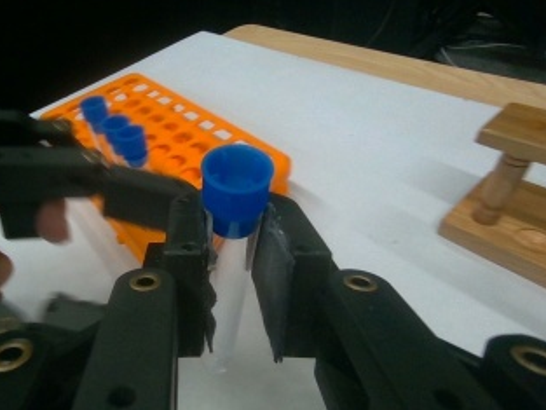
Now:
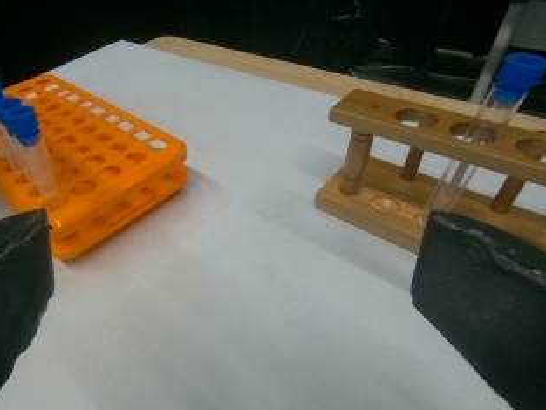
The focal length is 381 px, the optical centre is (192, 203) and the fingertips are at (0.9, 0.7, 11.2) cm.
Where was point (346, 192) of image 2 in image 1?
[481, 221]
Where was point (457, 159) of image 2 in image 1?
out of view
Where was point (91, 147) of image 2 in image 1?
[188, 158]
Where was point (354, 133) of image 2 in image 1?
[507, 157]
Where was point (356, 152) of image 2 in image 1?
[505, 178]
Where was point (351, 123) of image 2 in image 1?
[507, 147]
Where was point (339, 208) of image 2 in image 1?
[472, 239]
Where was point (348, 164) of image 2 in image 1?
[489, 190]
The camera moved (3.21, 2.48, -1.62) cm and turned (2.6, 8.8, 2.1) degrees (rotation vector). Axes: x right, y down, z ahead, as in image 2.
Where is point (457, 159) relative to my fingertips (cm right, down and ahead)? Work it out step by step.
Match in image 1: out of view, so can't triangulate
Estimated depth ≈ 20.0 cm
Right of the camera ≈ 14.1 cm
Down from the camera ≈ -2.3 cm
From the fingertips = (right, down, depth) − fingertips = (14.1, -2.3, 20.0) − (0.9, 0.7, 11.2) = (13.2, -3.0, 8.8) cm
Would closing now pinch that exact spot? no
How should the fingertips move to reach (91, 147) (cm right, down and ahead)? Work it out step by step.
Match in image 1: (188, 158)
Lens distortion: small
Corrected for the turn = (188, 158) rotated by (-2.6, -8.8, -2.1) degrees = (128, 176)
Shift in x = 128 − 91 = 37 px
Pixels from centre = 128 − 192 = -64 px
Depth = (focal length × move right − pixels from centre × move ahead) ÷ shift = (381 × 3.21 − (-64) × (-1.62)) ÷ 37 = (1223.01 − 103.68) ÷ 37 = 1119.33 ÷ 37 = 30.3 cm
Right of the camera = (x − centre x) × depth ÷ focal length = (91 − 192) × 30.3 ÷ 381 = -8.0 cm
Down from the camera = (y − centre y) × depth ÷ focal length = (147 − 203) × 30.3 ÷ 381 = -4.5 cm
From the fingertips = (right, down, depth) − fingertips = (-8.0, -4.5, 30.3) − (0.9, 0.7, 11.2) = (-8.9, -5.2, 19.1) cm
Would closing now pinch that exact spot? no
